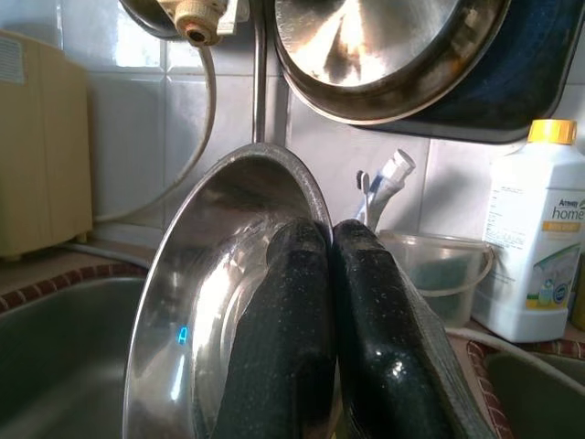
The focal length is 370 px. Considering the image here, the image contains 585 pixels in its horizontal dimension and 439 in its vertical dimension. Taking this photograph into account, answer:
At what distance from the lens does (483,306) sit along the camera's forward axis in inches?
15.47

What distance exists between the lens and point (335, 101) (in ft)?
1.39

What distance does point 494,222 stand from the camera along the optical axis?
39.3 cm

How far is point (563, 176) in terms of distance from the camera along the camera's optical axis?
1.104ft

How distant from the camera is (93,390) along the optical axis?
468mm

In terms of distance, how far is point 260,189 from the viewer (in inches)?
6.79

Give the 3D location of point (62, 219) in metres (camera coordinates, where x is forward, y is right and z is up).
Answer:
(0.518, -0.324, -0.009)

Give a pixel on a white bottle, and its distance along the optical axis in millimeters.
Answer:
(531,242), 351 millimeters

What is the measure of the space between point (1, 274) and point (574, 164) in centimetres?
63.0

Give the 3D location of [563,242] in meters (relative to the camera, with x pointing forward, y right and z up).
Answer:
(0.352, 0.263, -0.028)

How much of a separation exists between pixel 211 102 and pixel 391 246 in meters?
0.26

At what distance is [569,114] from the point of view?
0.41 m

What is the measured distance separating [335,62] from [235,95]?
0.17 m

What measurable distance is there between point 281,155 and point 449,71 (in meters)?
0.31

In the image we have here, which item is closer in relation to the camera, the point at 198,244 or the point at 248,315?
the point at 248,315

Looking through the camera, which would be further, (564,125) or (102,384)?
(102,384)

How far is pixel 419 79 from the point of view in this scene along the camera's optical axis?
379 mm

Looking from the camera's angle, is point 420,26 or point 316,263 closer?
point 316,263
